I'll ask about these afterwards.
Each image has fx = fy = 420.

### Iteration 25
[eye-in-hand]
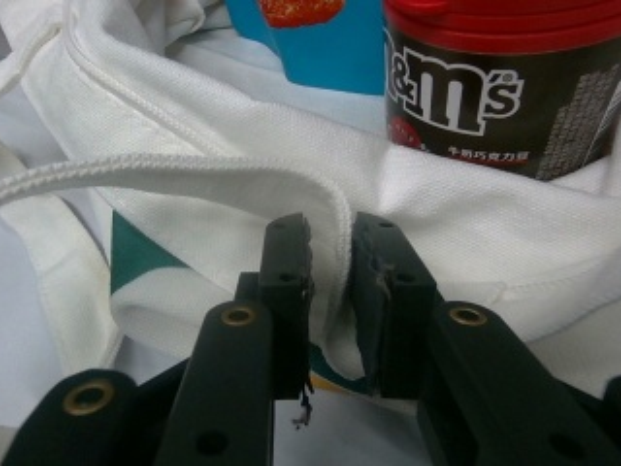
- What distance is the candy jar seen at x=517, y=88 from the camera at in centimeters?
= 9.8
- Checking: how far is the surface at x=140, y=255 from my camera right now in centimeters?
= 10.2

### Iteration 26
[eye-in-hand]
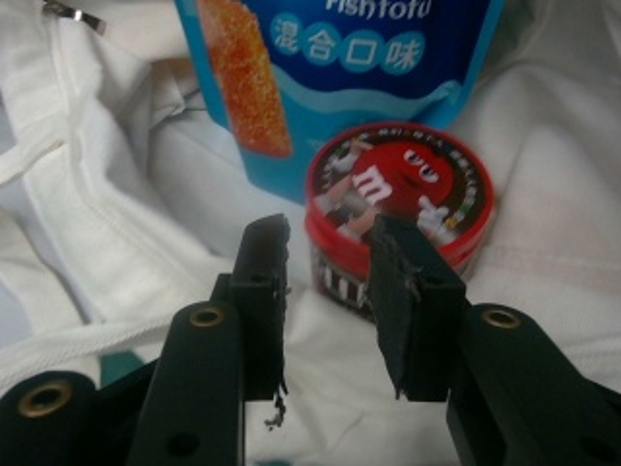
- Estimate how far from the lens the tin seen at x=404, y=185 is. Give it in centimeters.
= 14.4
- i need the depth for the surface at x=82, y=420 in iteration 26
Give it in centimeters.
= 5.2
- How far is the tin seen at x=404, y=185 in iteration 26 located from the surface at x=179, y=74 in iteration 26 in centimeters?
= 19.0
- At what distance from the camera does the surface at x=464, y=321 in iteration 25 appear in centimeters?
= 7.1
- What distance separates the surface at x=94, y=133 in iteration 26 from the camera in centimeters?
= 17.9
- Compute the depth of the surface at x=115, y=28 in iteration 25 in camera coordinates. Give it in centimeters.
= 11.7
